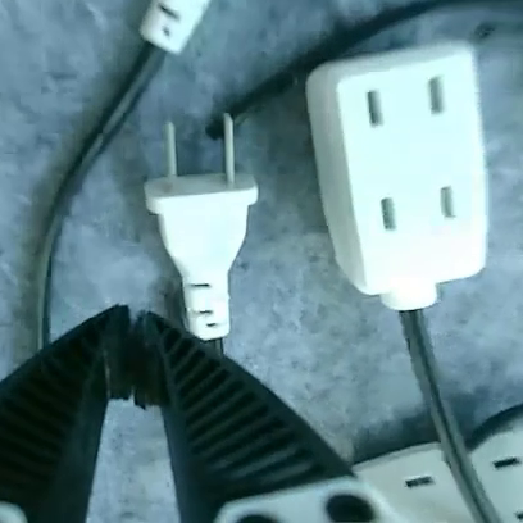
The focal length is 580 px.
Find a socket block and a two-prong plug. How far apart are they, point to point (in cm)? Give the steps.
Socket block: pixel (401, 171), depth: about 11.4 cm
Two-prong plug: pixel (199, 222), depth: about 12.6 cm
Difference in the image plane: about 4.1 cm
Depth difference = 12.6 - 11.4 = 1.2 cm
Straight-line distance = sqrt(difference in the image plane^2 + depth difference^2) = sqrt(4.1^2 + 1.2^2) = 4.3 cm
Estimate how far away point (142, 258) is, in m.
0.138
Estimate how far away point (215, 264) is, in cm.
13.1
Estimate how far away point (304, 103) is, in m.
0.128
